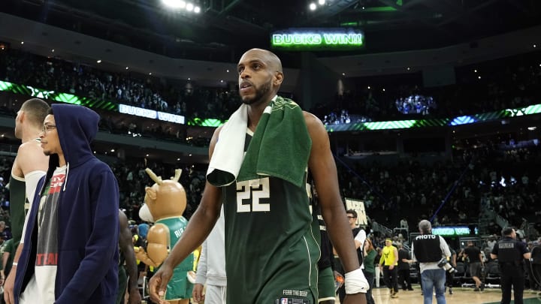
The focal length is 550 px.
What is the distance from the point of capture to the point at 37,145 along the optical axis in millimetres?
3637

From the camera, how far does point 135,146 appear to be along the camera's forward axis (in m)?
32.9

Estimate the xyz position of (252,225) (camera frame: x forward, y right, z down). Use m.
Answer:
(2.50, -0.08, 0.33)

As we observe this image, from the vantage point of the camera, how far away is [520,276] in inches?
412

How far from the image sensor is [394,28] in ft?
122

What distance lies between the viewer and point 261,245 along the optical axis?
2.46 metres

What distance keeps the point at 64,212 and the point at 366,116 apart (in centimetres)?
3342

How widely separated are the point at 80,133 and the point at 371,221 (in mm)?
26893

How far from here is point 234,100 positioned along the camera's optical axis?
3778cm

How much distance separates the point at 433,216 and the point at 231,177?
92.7 feet

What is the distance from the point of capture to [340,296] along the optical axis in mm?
8570

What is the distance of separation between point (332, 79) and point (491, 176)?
12948mm

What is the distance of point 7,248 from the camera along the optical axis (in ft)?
14.2

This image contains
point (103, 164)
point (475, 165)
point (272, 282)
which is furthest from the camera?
point (475, 165)

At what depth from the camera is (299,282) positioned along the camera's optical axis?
238 centimetres

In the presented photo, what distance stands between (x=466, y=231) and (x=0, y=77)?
2393 cm

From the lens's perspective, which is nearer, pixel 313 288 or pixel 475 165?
pixel 313 288

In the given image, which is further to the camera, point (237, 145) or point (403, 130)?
point (403, 130)

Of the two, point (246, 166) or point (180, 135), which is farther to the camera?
point (180, 135)

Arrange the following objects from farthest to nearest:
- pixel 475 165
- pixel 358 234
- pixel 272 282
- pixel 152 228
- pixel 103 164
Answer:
pixel 475 165, pixel 358 234, pixel 152 228, pixel 103 164, pixel 272 282

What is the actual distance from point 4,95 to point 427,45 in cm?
2604

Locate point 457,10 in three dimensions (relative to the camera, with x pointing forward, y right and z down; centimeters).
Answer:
(3084, 1044, -791)

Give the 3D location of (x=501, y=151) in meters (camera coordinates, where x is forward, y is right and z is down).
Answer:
(34.22, 14.28, -0.05)
